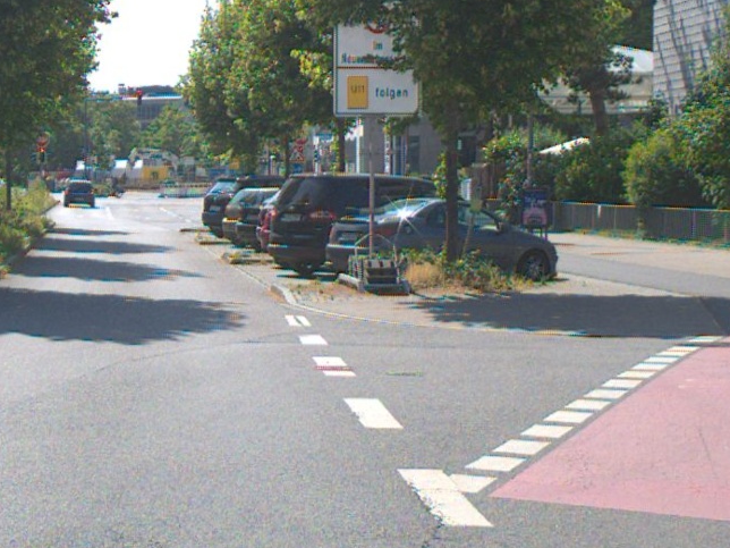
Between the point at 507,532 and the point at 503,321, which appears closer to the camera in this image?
the point at 507,532

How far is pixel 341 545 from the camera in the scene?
26.1 ft

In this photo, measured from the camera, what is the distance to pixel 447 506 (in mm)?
8925

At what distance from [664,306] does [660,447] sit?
12.3 meters

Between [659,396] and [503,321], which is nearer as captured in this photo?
[659,396]

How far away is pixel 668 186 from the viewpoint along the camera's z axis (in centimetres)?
4490

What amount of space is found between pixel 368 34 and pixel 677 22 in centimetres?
3760

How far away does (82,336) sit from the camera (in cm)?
1766

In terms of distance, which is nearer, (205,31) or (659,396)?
(659,396)

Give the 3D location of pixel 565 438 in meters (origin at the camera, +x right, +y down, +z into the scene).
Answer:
(1.18, 0.93, 11.24)

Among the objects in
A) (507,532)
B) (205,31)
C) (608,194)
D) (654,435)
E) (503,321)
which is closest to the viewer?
(507,532)

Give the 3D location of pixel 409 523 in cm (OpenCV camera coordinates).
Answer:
(20, 108, 849)

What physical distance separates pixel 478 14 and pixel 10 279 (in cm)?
787

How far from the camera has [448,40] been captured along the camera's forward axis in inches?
1004

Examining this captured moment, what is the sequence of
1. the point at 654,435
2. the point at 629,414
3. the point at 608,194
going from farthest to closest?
the point at 608,194 → the point at 629,414 → the point at 654,435

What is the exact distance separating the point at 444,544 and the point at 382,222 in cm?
2026

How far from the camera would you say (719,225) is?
45333 millimetres

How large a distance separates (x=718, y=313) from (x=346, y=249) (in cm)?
778

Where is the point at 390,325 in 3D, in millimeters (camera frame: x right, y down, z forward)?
(275, 538, 20563)

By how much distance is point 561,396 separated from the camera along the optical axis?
1332 cm

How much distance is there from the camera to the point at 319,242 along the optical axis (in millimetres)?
30560

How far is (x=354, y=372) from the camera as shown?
14612 mm

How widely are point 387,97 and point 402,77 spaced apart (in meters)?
0.35
